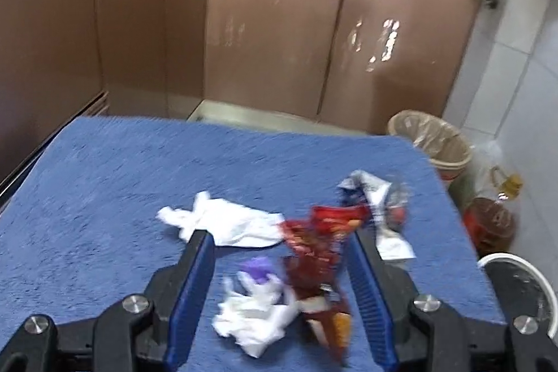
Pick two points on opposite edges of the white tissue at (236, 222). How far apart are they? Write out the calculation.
True size ≈ 13.0 cm
Edge pixels: (159, 210), (279, 229)
Apparent size = √((279 − 159)² + (229 − 210)²) = 121 px
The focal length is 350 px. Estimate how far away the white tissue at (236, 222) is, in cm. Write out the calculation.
Distance from the camera = focal length × true size ÷ apparent size = 350 × 13.0 ÷ 121 = 37.6 cm
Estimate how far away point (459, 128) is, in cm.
104.3
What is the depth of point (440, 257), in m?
0.37
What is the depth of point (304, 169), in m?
0.47
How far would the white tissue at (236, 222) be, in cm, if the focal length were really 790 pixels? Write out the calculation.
Distance from the camera = focal length × true size ÷ apparent size = 790 × 13.0 ÷ 121 = 84.9 cm
